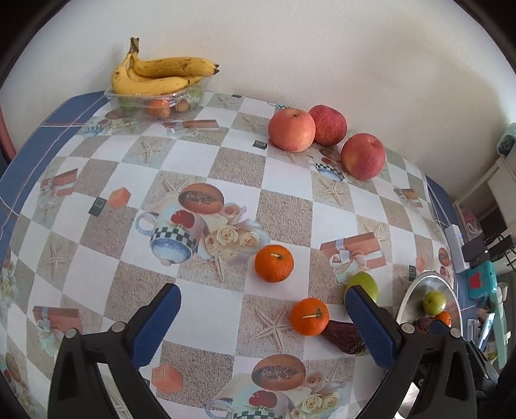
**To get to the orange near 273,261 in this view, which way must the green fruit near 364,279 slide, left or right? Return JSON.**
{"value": "left"}

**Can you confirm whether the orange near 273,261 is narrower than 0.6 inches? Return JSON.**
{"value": false}

